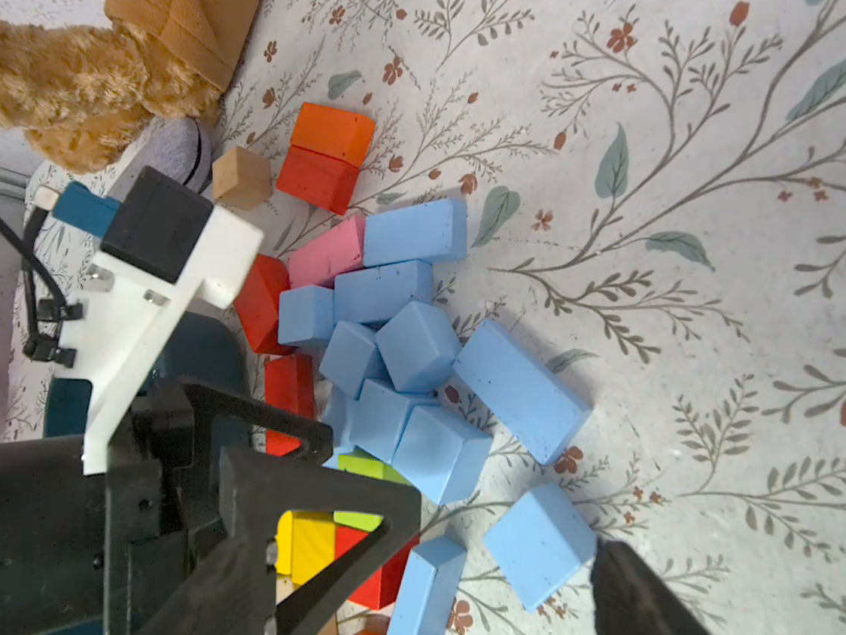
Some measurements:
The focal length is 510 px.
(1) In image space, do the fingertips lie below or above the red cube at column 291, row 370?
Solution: below
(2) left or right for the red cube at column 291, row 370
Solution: left
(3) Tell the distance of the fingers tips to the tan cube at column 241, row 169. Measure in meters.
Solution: 0.319 m
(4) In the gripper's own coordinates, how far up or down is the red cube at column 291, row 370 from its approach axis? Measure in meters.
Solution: down by 0.097 m
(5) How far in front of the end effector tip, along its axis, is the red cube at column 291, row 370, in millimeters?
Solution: 195 mm
